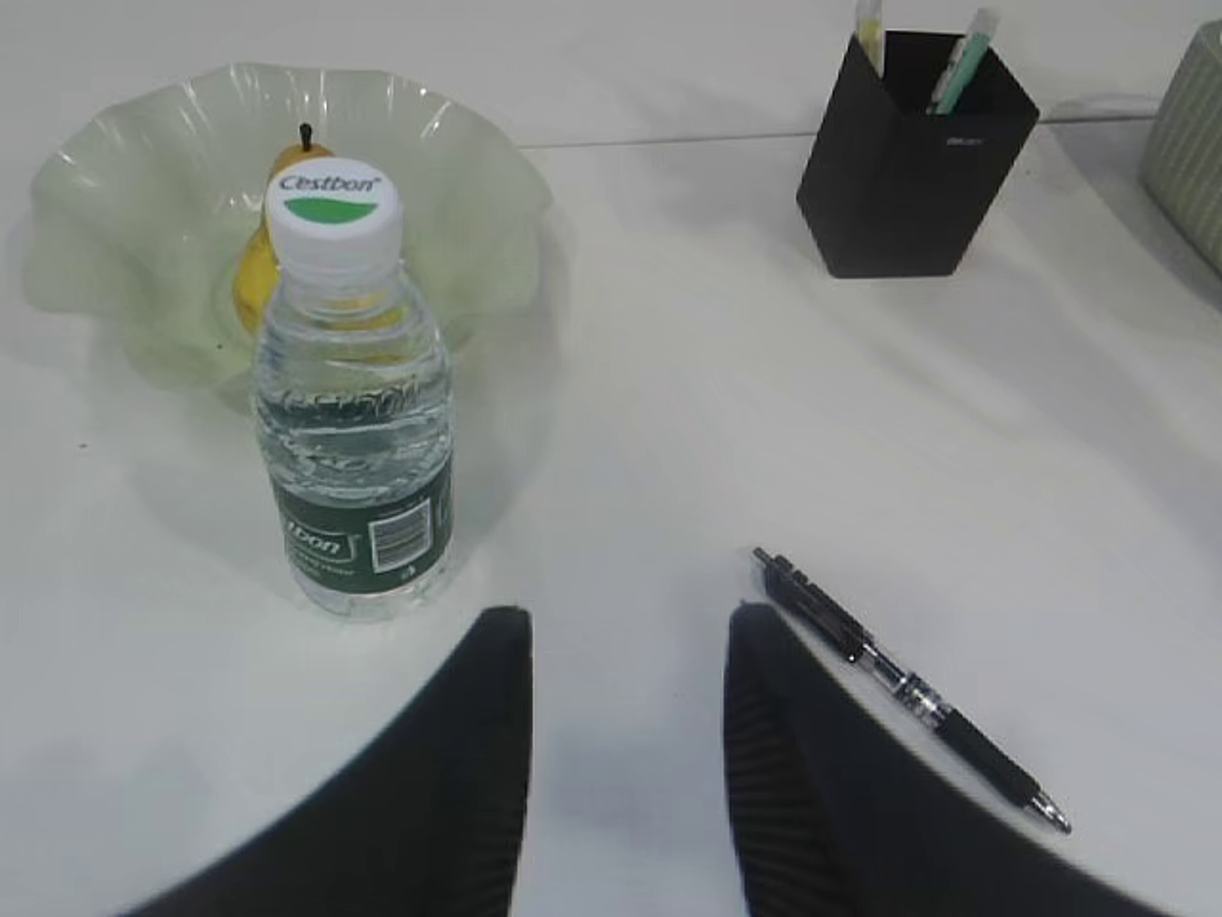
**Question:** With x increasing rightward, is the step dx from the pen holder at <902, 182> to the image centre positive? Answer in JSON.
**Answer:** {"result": "no"}

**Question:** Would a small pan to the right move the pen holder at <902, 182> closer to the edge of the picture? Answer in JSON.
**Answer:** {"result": "no"}

